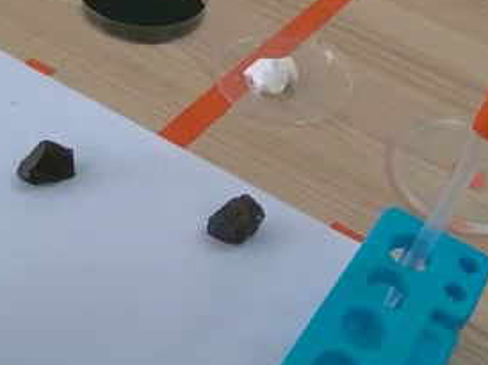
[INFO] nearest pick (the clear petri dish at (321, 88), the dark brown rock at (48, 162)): The dark brown rock.
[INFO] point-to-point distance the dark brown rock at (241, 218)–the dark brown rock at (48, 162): 106 millimeters.
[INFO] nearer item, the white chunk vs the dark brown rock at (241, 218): The dark brown rock.
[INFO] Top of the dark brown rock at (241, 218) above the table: 21 millimeters.
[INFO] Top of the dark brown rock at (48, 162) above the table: 21 millimeters.
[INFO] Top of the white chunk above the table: 15 millimeters.
